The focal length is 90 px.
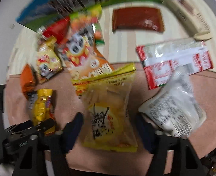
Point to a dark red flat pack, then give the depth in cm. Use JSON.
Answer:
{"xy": [138, 19], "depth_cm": 11.2}

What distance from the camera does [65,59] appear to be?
0.153m

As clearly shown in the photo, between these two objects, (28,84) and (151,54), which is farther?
(28,84)

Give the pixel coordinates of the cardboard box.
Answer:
[61, 7]

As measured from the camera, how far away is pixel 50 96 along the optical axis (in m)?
0.142

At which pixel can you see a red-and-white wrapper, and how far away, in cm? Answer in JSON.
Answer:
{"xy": [174, 62], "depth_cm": 10.1}

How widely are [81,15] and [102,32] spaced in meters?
0.086

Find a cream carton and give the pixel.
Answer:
(186, 14)

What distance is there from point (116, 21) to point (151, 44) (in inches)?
2.64

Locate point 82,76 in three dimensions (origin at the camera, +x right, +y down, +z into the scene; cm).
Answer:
(-3.9, -1.8, 13.9)

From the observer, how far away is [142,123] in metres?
0.088

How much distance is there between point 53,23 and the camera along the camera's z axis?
0.176 meters

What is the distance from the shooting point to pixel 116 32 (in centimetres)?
12.4

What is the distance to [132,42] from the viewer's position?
11.5 cm

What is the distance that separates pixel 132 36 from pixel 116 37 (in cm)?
2.5

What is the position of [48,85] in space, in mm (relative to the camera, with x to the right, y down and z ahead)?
(-128, -5, 171)

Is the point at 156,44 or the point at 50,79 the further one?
the point at 50,79

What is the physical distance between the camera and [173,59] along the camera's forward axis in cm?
10.0

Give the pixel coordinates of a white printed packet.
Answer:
(175, 108)

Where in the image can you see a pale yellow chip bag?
[109, 112]

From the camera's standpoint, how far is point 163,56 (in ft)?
0.340

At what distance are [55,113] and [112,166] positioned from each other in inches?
5.83

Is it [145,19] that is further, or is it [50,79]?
[50,79]
